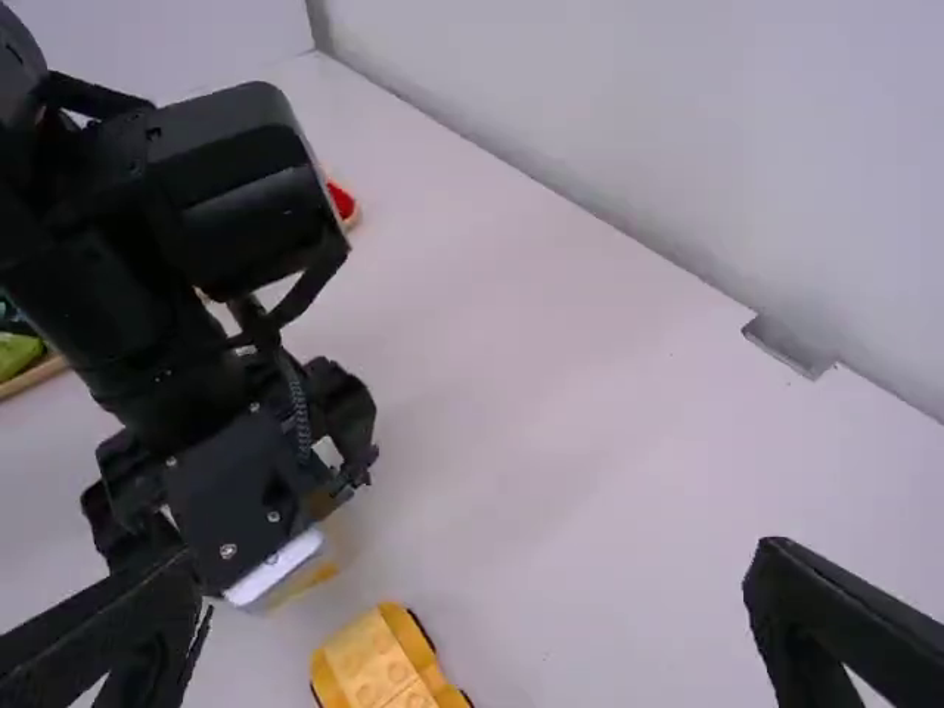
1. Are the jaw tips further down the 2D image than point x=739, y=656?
No.
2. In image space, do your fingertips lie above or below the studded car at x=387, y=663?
In the picture, the fingertips are above the studded car at x=387, y=663.
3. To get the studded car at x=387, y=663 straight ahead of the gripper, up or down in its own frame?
It's down in the gripper's frame.
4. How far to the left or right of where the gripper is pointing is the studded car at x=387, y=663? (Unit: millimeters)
Around 42 mm to the left.
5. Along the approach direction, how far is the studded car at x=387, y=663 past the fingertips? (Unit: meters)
Looks like 0.111 m.
